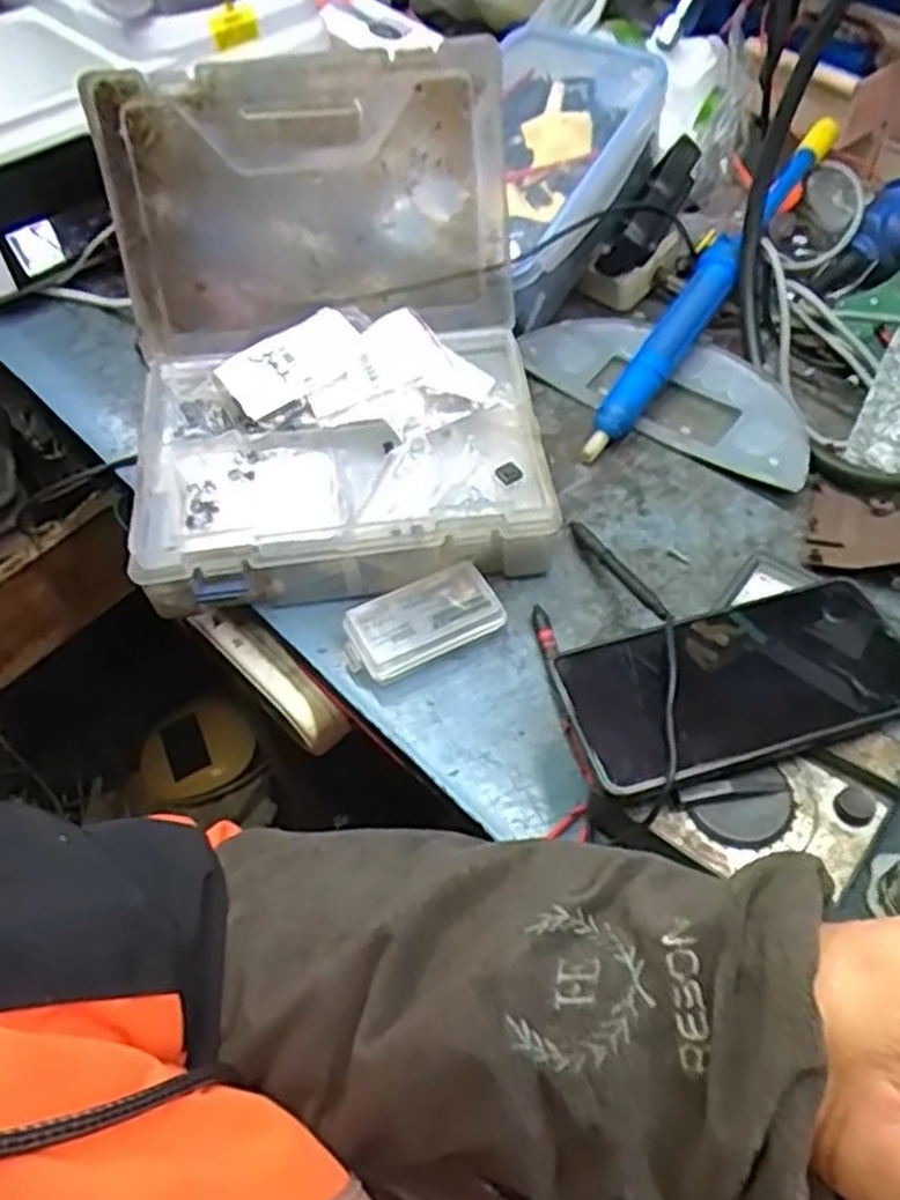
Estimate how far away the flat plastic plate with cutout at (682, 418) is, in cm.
58.9
